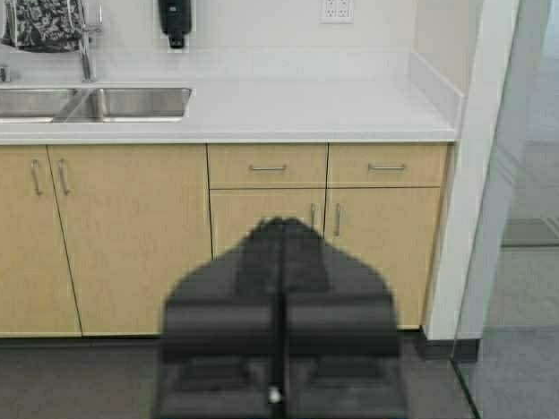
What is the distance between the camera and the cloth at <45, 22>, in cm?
179
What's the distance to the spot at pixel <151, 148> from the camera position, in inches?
61
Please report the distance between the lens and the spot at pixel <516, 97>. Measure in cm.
141
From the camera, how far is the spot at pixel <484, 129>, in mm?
1486
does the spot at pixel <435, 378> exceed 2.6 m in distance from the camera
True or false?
false
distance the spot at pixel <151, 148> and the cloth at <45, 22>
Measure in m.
0.61
